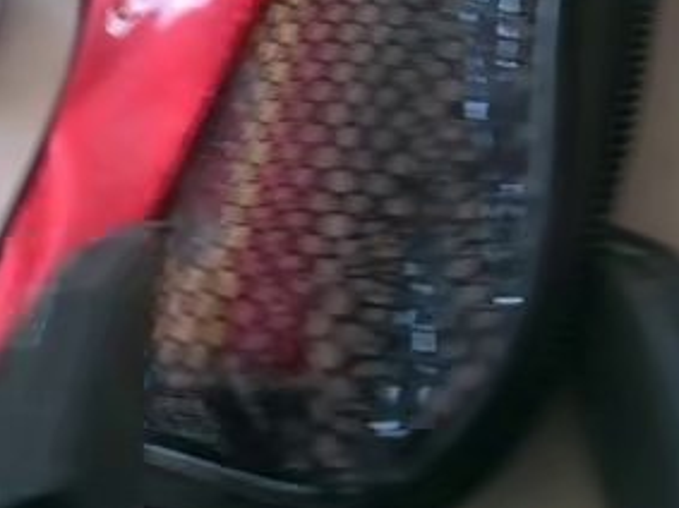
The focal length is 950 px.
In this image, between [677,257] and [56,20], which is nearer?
[677,257]

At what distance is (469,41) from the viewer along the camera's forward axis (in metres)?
0.126

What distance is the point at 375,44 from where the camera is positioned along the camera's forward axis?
13.3cm

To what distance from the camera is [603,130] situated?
11.9 cm

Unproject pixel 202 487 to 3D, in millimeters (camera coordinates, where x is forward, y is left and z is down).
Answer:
(128, 18, 31)

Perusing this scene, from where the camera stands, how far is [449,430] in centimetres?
11.4

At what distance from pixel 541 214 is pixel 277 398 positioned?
0.134 feet

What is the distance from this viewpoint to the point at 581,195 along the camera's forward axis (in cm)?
11.6

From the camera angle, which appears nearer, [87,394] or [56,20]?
[87,394]

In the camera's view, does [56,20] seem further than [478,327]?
Yes

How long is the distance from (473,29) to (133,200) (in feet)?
0.201

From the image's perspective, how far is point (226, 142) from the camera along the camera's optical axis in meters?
0.143

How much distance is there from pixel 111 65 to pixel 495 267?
0.086 m

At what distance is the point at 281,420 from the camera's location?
0.123 metres

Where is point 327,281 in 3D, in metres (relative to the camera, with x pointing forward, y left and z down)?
(0.125, 0.002, 0.004)

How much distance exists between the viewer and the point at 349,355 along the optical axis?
0.121 m

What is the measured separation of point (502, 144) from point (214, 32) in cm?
5.5

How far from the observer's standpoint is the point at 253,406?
0.413ft

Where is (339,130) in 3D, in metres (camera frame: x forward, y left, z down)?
(0.132, 0.000, -0.017)

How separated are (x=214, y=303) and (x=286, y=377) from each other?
0.055 feet
